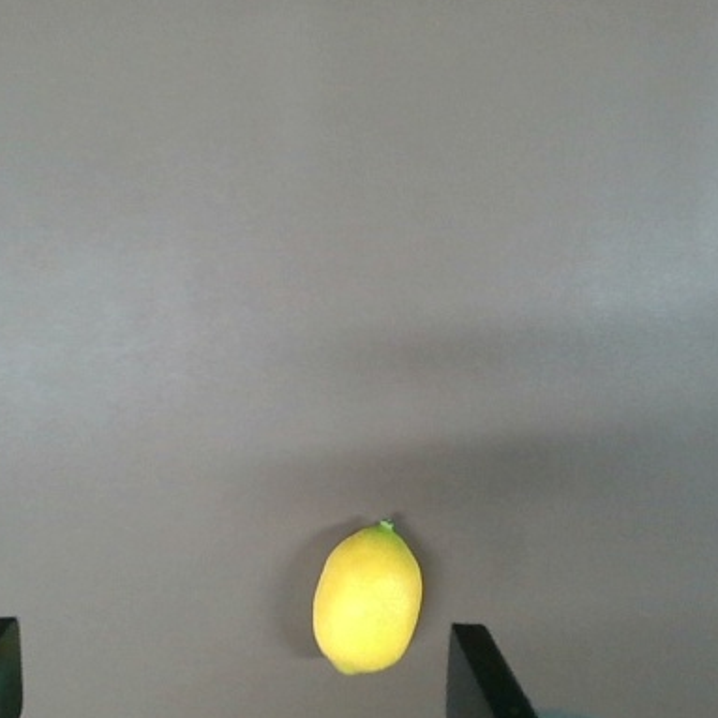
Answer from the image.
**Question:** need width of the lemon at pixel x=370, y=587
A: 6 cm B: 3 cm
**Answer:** A

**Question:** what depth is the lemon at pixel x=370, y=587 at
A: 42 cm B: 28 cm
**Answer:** A

